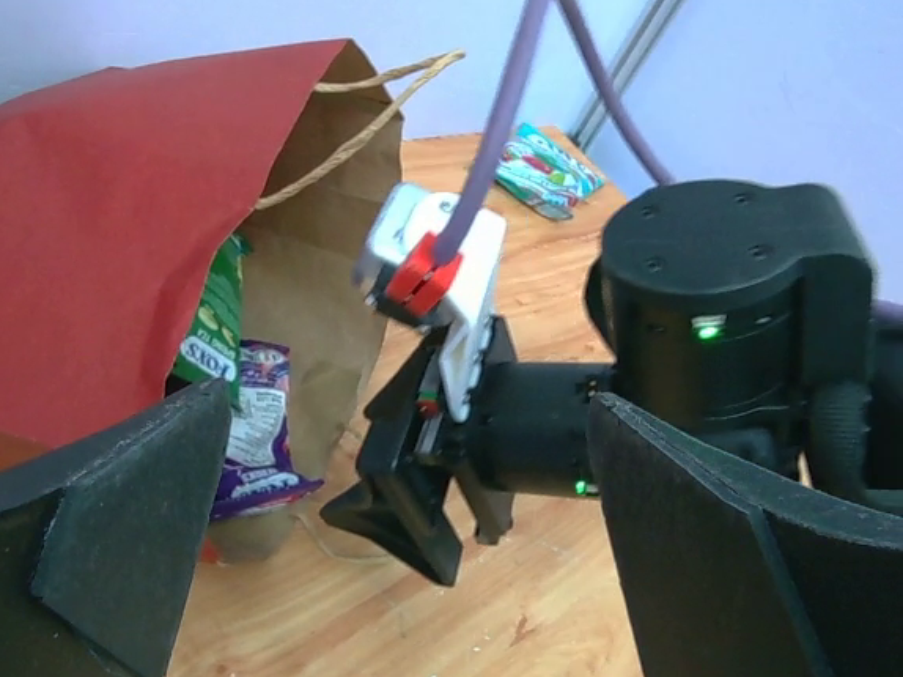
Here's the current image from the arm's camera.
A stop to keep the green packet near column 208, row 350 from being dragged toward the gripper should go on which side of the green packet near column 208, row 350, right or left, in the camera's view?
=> Right.
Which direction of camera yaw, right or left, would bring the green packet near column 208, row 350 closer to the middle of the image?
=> Left.
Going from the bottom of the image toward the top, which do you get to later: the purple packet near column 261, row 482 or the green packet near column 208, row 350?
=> The green packet.
